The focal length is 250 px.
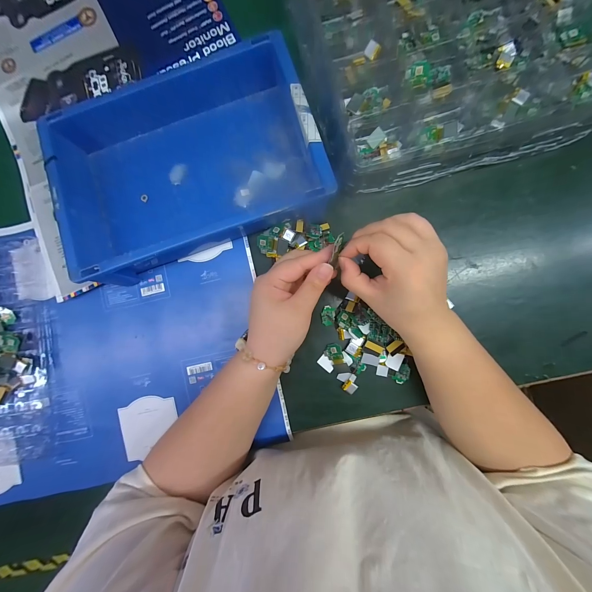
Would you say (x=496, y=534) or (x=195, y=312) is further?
(x=195, y=312)

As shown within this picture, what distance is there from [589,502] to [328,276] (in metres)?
0.28

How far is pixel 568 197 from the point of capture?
320mm

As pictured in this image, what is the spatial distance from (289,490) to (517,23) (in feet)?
1.75

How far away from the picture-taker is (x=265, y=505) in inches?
7.81

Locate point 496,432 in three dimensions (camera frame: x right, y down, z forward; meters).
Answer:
(0.192, 0.131, 0.241)

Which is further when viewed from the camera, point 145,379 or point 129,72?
point 129,72

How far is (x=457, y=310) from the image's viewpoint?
0.32 meters

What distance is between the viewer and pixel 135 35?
37.8 cm

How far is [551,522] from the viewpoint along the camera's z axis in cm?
19.8

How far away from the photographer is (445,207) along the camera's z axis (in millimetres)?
327

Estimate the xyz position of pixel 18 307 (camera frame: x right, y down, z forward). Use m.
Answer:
(-0.377, 0.015, 0.341)

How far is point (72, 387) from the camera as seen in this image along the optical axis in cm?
34.1

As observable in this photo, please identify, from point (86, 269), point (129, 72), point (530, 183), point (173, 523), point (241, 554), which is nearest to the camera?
point (241, 554)

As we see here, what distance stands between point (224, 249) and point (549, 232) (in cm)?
41.4

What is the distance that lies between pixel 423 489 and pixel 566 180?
40.4 centimetres

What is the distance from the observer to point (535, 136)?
0.910 ft

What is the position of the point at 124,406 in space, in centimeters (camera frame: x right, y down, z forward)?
(-22.9, 14.6, 33.5)

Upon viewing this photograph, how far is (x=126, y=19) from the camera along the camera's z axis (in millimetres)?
379

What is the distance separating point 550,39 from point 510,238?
20.8 centimetres

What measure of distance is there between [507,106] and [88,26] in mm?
597

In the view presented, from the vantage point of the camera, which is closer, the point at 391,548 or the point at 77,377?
the point at 391,548

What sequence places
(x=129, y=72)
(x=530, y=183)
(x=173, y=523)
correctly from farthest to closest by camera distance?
(x=129, y=72)
(x=530, y=183)
(x=173, y=523)
